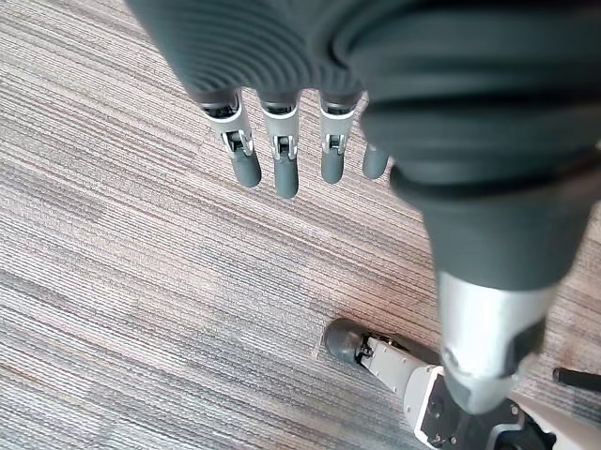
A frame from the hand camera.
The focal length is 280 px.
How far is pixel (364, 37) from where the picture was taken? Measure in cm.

4.7 cm

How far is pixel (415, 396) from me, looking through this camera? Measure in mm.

269 mm

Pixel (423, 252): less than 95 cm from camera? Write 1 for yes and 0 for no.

1

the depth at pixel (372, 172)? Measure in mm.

171 mm

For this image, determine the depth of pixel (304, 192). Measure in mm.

456 mm

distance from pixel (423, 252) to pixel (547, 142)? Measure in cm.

44.9 cm

